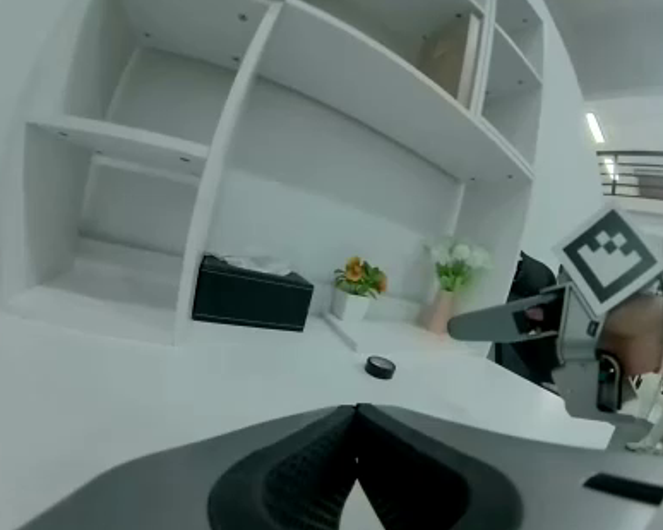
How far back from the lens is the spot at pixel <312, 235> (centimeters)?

The camera is 63.2 cm from the spot at pixel <312, 235>.

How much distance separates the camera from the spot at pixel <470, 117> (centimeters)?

Roughly 44.5 cm from the viewpoint.

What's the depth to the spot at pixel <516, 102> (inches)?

Around 24.3 in.

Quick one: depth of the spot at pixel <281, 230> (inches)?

Roughly 23.6 in from the viewpoint.

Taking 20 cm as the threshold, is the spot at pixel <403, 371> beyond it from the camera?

yes

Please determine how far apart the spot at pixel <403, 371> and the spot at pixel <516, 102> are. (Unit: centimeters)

My estimate is 85.1 cm.

